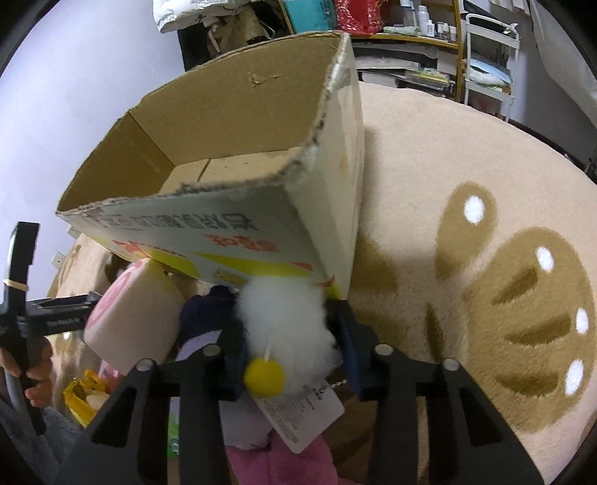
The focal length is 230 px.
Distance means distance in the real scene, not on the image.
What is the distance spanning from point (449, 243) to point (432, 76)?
0.904m

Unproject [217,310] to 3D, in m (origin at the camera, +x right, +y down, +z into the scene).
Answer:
(-0.048, 0.038, 0.130)

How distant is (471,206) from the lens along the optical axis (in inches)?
5.51

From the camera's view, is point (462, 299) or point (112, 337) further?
point (462, 299)

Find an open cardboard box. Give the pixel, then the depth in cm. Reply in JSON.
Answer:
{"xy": [231, 209], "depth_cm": 5.4}

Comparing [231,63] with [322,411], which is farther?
[231,63]

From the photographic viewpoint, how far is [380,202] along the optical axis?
165 mm

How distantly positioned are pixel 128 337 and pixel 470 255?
0.736ft

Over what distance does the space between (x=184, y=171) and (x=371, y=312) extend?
0.260 m

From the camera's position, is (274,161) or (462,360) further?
(274,161)

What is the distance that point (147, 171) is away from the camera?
0.739 ft

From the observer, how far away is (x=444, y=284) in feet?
0.401

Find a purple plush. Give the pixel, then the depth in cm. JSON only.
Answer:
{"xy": [209, 324], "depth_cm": 12.3}

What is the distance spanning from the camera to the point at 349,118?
0.084 m

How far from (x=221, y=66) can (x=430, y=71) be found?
0.915 m

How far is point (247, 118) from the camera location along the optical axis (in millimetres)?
183

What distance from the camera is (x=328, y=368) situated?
3.60 inches

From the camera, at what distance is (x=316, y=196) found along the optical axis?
5.4cm

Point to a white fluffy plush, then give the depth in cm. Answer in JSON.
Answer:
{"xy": [284, 321], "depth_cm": 9.0}

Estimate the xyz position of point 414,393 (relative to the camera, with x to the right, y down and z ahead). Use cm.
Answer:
(3.6, 4.5, 5.3)
